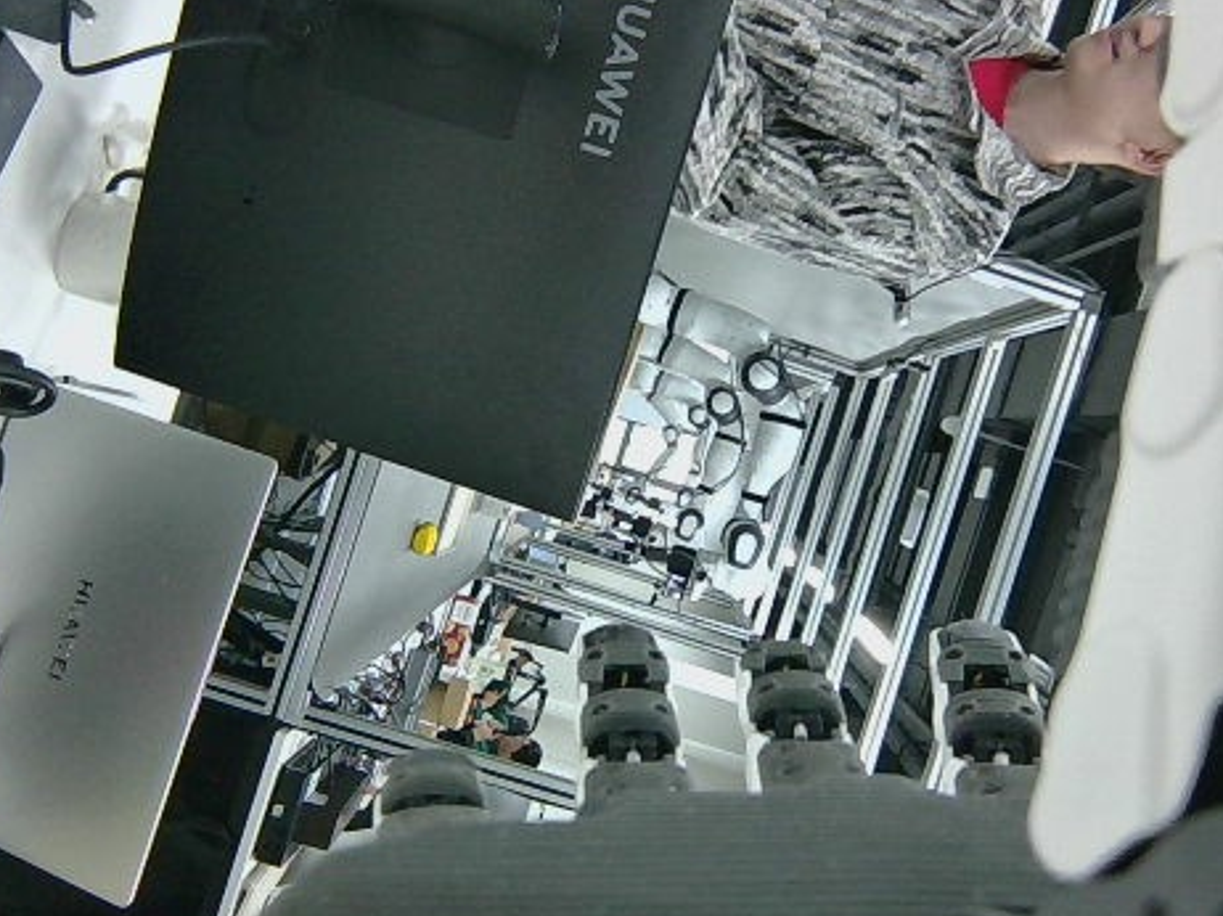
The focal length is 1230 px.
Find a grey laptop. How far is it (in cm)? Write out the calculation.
Pixel: (125, 517)
Opposite edges: (8, 850), (151, 421)
Size in the image = sqrt((151 - 8)**2 + (850 - 421)**2) = 452 px
Real size ~ 30.9 cm
Depth = focal length * real size / size in the image = 1230 * 30.9 / 452 = 84.1 cm
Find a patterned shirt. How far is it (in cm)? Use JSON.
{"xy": [851, 154], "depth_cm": 135.6}
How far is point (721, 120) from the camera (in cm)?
131.8
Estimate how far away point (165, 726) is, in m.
0.815
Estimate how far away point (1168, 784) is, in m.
0.084
